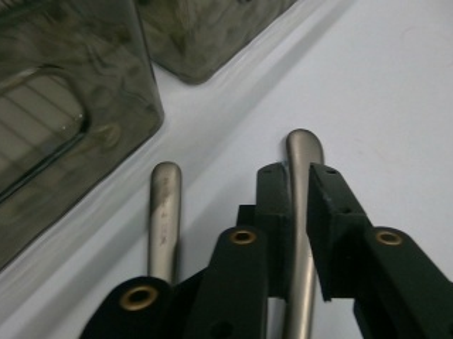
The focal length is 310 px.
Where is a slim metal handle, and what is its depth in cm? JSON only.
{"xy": [166, 185], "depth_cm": 13.3}
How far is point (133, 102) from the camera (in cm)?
12.3
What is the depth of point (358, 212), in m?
0.07
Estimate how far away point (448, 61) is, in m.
0.20
